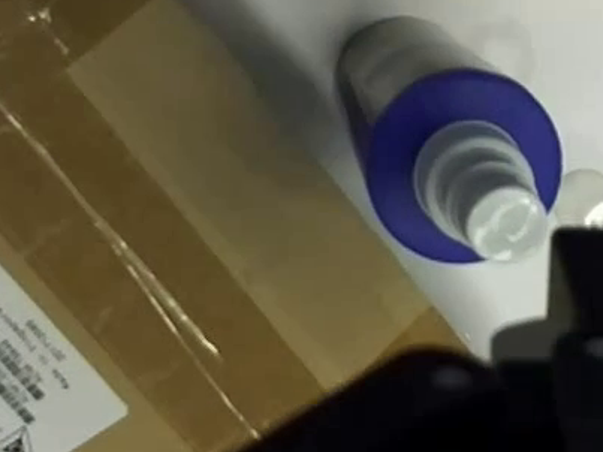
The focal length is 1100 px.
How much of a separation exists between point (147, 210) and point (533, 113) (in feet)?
0.462

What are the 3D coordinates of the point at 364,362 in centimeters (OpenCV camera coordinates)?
(2.2, 4.7, 37.9)

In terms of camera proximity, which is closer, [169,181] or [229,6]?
[169,181]

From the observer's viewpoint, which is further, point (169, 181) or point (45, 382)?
point (45, 382)

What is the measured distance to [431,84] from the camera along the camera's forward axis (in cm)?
26.8

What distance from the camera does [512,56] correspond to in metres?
0.409

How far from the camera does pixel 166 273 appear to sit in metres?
0.364

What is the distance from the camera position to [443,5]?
40.1cm

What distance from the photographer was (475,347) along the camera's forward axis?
0.437m

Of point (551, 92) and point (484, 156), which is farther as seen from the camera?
point (551, 92)

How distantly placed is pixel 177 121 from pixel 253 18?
67 millimetres

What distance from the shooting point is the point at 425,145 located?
0.859 feet

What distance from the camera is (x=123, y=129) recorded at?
0.349 m

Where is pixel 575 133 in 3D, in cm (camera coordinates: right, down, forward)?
(10.7, -3.6, 42.0)

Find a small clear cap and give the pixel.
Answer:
(591,196)

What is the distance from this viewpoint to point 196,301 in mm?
368

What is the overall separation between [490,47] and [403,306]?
105 mm

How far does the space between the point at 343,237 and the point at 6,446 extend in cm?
13.7
